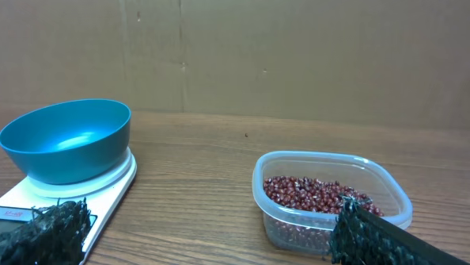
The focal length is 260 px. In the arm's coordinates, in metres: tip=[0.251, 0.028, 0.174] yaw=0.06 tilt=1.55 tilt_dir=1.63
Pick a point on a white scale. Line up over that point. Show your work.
White scale: at (8, 213)
Going straight down, the gripper lands: below the picture
Gap right in the picture ≈ -0.254 m
Gap up in the picture ≈ 0.161 m
Picture right, in the arm's axes = (cos(yaw), sin(yaw)) = (cos(0.06), sin(0.06)) = (0.998, 0.060)
Picture up, in the arm's axes = (-sin(yaw), cos(yaw)) = (-0.060, 0.998)
Move = gap right · picture right + gap up · picture up = -0.254 · (0.998, 0.060) + 0.161 · (-0.060, 0.998) = (-0.263, 0.145) m
Target = tip + move = (0.251, 0.028) + (-0.263, 0.145) = (-0.012, 0.173) m
Length of the move = √((-0.263)² + 0.145²) = 0.300 m
Lined up before moving (within 0.02 m)? 0.300 ≥ 0.02, so no
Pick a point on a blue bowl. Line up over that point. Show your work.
Blue bowl: at (52, 141)
Going straight down, the gripper lands: below the picture
Gap right in the picture ≈ -0.260 m
Gap up in the picture ≈ 0.281 m
Picture right, in the arm's axes = (cos(yaw), sin(yaw)) = (cos(0.06), sin(0.06)) = (0.998, 0.060)
Picture up, in the arm's axes = (-sin(yaw), cos(yaw)) = (-0.060, 0.998)
Move = gap right · picture right + gap up · picture up = -0.260 · (0.998, 0.060) + 0.281 · (-0.060, 0.998) = (-0.276, 0.265) m
Target = tip + move = (0.251, 0.028) + (-0.276, 0.265) = (-0.025, 0.293) m
Length of the move = √((-0.276)² + 0.265²) = 0.383 m
Lined up before moving (within 0.02 m)? 0.383 ≥ 0.02, so no
